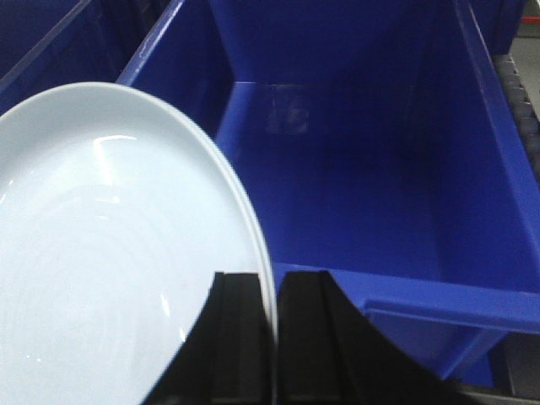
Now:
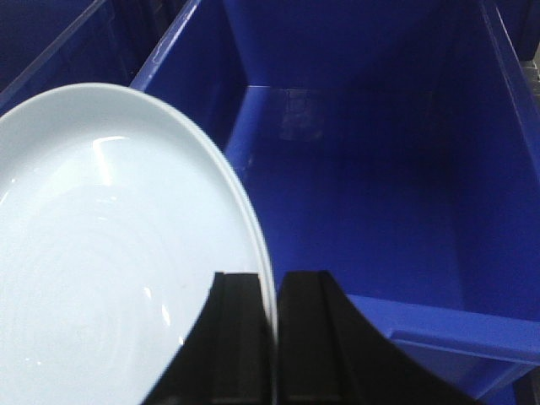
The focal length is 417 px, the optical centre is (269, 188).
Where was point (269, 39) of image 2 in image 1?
[254, 36]
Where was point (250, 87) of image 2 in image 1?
[236, 83]
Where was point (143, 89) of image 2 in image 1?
[131, 84]
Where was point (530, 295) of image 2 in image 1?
[498, 269]
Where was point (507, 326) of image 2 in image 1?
[472, 293]
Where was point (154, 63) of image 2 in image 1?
[141, 58]
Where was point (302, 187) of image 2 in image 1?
[288, 178]
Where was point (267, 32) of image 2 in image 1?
[252, 29]
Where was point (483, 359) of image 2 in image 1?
[454, 327]
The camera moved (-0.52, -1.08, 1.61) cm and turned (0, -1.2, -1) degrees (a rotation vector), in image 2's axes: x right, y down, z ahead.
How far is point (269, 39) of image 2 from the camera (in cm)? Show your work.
In image 1: (254, 36)
Lens distortion: small
With the camera's turn undone = (254, 36) rotated by (0, 1.2, 1) degrees = (265, 36)
Shift in x = 265 − 269 = -4 px, too small to triangulate
Depth by eye ≈ 59.9 cm
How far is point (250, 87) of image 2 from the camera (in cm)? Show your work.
In image 1: (236, 83)
Lens distortion: small
With the camera's turn undone = (236, 83) rotated by (0, 1.2, 1) degrees = (247, 83)
Shift in y = 83 − 87 = -4 px, too small to triangulate
Depth by eye ≈ 65.7 cm
